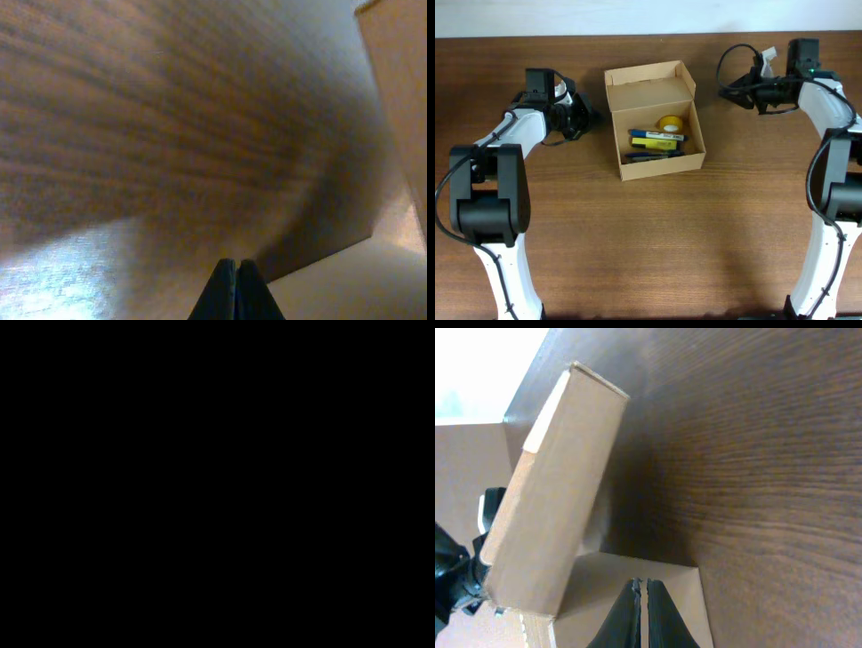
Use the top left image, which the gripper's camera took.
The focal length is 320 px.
farther from camera: the point at (x=400, y=201) or the point at (x=84, y=315)?
Answer: The point at (x=400, y=201).
farther from camera: the point at (x=389, y=22) or the point at (x=220, y=103)?
Answer: The point at (x=220, y=103).
farther from camera: the point at (x=400, y=226) or the point at (x=212, y=117)?
Answer: The point at (x=400, y=226).
Estimate the distance between the camera and the point at (x=143, y=191). Round it.
Answer: 10cm.
Now find how far the point at (x=143, y=191) is from the point at (x=220, y=103). Round it.
Answer: 4cm.
